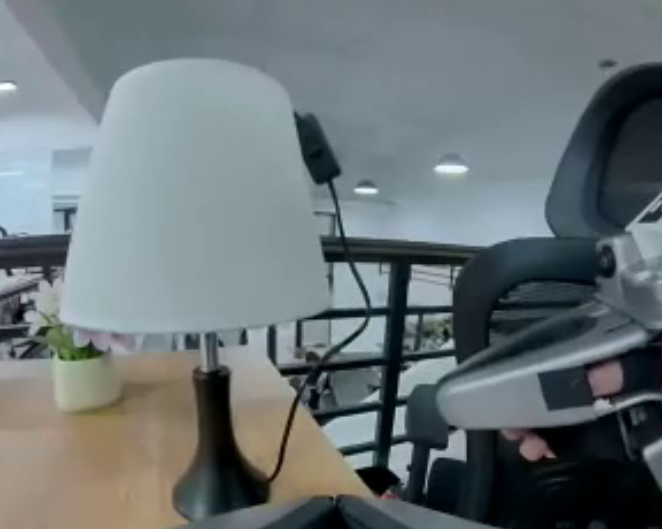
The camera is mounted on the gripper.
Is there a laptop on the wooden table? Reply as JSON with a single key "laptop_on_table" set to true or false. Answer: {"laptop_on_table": false}
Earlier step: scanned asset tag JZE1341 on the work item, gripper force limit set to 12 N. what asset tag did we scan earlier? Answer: The scanned asset tag was JZE1341.
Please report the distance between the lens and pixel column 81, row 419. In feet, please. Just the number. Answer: 1.3
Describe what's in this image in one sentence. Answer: A table lamp with a white shade and dark base stands on a wooden table next to a small potted flower, with a black railing behind it and an office chair and a grey mechanical device held by a hand on the right.
